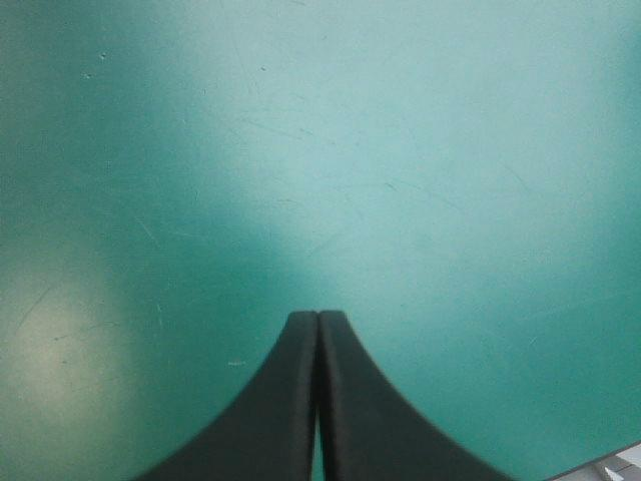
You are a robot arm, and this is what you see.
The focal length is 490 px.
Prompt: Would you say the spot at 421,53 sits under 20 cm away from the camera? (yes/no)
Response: no

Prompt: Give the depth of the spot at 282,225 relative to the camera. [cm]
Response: 28.5 cm

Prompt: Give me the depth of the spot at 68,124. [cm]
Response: 27.3 cm

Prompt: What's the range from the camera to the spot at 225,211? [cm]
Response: 28.1 cm

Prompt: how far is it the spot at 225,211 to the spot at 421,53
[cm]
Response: 14.8 cm

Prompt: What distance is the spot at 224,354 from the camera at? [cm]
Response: 28.0 cm

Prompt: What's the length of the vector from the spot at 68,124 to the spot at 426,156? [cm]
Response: 20.2 cm

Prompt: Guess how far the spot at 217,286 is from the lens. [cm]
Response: 28.0 cm

